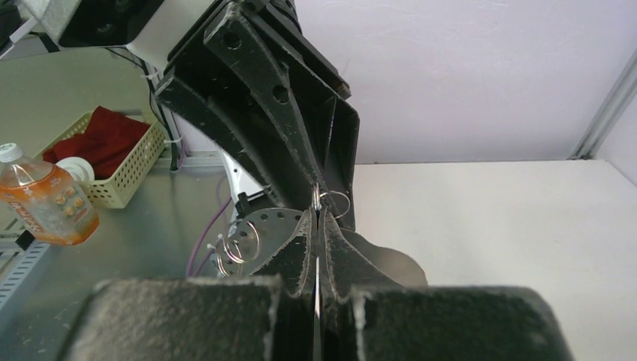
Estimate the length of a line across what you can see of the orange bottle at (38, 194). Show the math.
Physical span ~ 10.2 cm
Opposite edges: (17, 215), (65, 171)
Span in the image = sqrt((65 - 17)**2 + (215 - 171)**2) = 65 px
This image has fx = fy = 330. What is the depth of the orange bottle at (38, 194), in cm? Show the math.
Distance = focal length * physical span / span in the image = 330 * 10.2 / 65 = 51.8 cm
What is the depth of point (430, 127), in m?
0.79
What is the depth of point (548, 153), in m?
0.84
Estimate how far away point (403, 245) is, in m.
0.60
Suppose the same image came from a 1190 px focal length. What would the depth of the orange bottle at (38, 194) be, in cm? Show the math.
Distance = focal length * physical span / span in the image = 1190 * 10.2 / 65 = 186.7 cm
